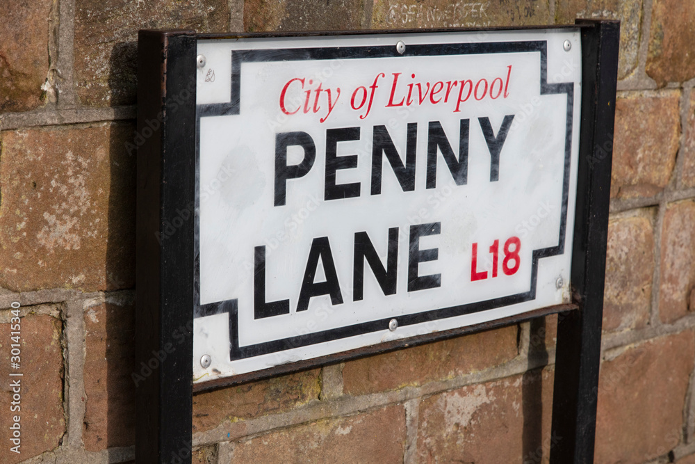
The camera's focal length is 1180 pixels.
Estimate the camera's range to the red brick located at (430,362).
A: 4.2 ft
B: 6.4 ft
B
